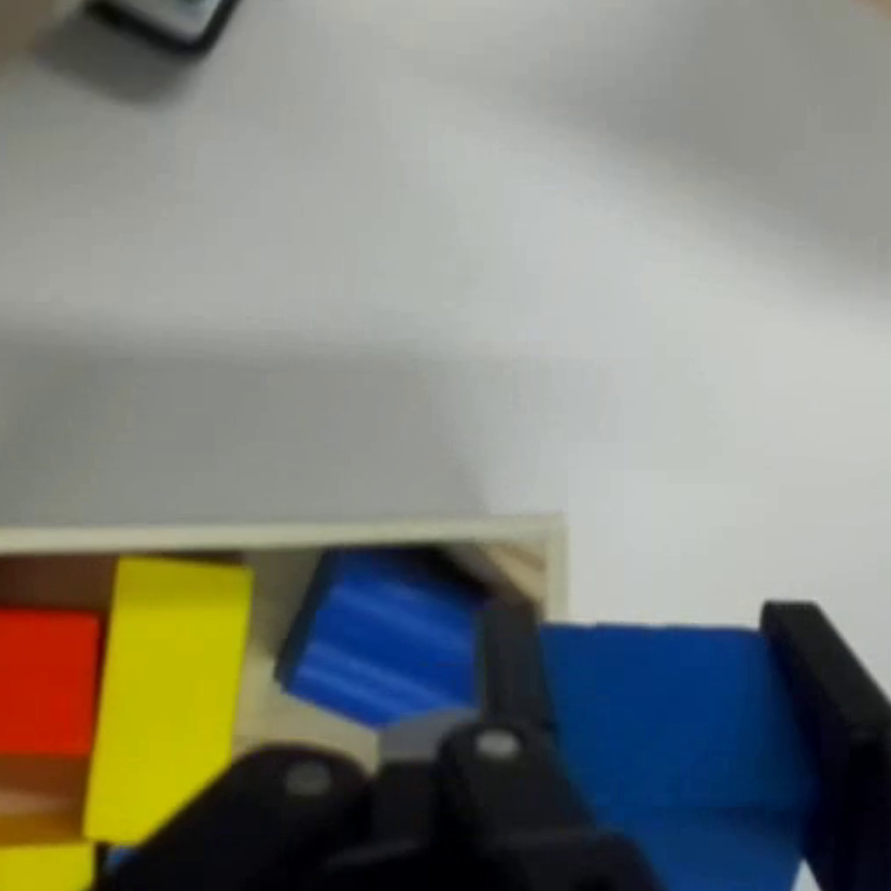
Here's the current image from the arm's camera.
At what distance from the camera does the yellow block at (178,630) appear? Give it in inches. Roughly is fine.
About 11 inches
